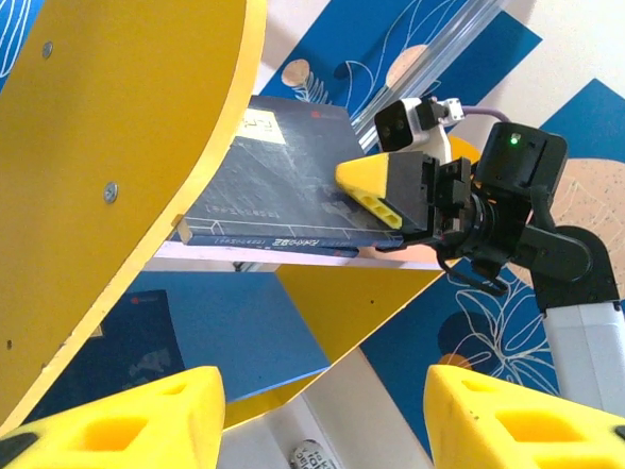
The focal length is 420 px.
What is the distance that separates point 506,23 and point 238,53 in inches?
29.32

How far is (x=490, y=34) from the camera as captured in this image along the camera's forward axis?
0.747 metres

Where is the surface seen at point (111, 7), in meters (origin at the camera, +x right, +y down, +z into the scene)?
(-0.109, -0.122, 0.224)

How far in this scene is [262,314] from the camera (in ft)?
2.161

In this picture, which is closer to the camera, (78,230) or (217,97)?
(217,97)

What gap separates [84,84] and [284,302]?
1.780ft

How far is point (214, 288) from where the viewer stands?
62.1 cm

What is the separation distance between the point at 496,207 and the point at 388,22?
460 millimetres

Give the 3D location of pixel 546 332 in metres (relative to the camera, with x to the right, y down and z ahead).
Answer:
(0.195, 0.081, 0.344)

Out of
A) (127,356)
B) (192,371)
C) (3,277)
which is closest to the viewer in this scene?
(192,371)

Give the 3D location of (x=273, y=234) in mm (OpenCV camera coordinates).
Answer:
(-23, 0, 249)

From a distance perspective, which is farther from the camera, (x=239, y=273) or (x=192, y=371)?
(x=239, y=273)

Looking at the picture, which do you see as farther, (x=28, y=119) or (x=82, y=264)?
(x=28, y=119)

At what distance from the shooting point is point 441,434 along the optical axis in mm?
82

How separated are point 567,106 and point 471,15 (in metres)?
0.237

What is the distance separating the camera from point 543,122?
2.252 ft

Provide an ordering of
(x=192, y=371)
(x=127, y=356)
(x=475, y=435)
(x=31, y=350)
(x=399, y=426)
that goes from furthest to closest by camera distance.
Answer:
1. (x=399, y=426)
2. (x=127, y=356)
3. (x=31, y=350)
4. (x=192, y=371)
5. (x=475, y=435)

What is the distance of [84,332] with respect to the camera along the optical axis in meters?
0.222

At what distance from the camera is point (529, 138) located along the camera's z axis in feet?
1.168

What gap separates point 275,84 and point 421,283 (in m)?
0.386

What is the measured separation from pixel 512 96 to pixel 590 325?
0.519 metres

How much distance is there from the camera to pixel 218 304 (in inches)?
23.71

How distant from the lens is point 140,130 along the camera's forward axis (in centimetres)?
19.8
